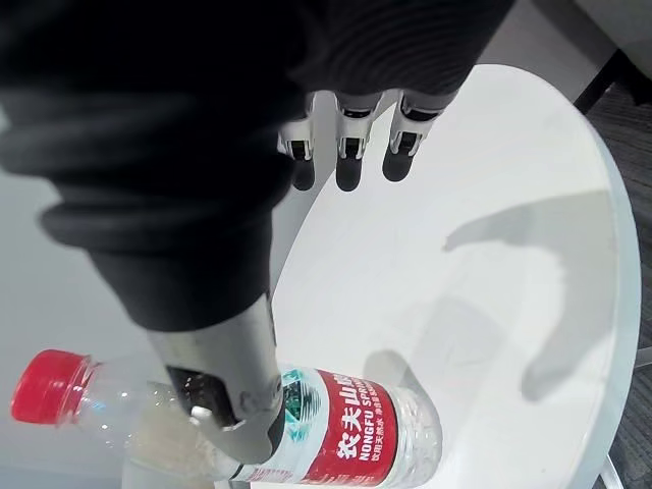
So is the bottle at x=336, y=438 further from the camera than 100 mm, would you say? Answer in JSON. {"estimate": true}
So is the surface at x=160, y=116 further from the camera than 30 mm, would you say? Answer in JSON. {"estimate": true}
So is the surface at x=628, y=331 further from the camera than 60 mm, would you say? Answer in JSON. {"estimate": true}
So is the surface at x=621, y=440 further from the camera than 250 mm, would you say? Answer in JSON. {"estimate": true}
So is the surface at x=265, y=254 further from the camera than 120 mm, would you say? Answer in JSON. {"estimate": false}
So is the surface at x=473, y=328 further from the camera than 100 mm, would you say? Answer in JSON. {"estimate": true}
